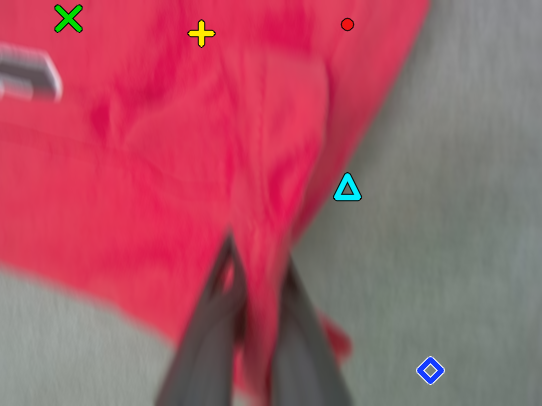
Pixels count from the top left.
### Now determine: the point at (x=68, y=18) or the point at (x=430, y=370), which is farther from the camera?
The point at (x=68, y=18).

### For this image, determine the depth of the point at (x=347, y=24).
117 millimeters.

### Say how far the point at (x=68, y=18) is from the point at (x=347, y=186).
134 millimeters.

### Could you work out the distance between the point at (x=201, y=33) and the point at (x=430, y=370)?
140 millimeters.

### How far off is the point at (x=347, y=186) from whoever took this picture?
124 millimeters.

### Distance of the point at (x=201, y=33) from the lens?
134 millimeters.

